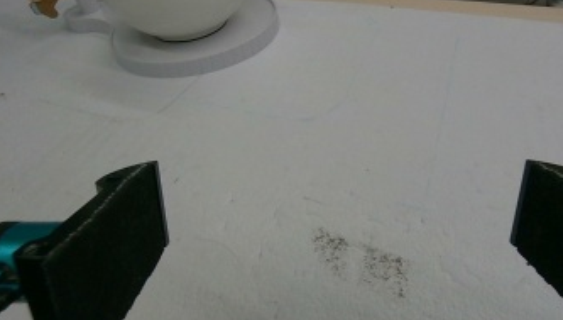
whats closer to the camera the point at (127,136) or the point at (437,237)
Reply in plain English.

It's the point at (437,237).

whats closer to the camera the point at (506,290) or the point at (455,121)
Reply in plain English.

It's the point at (506,290).

whats closer to the camera the point at (413,298) or the point at (325,71)
Reply in plain English.

It's the point at (413,298).

How far does the camera sit from the point at (24,149)? Reply in plain English.

It's roughly 0.278 m from the lens.

Compute the norm of the vector from the point at (325,71) to the point at (413,298). Reply in plain English.

Approximately 0.197 m.

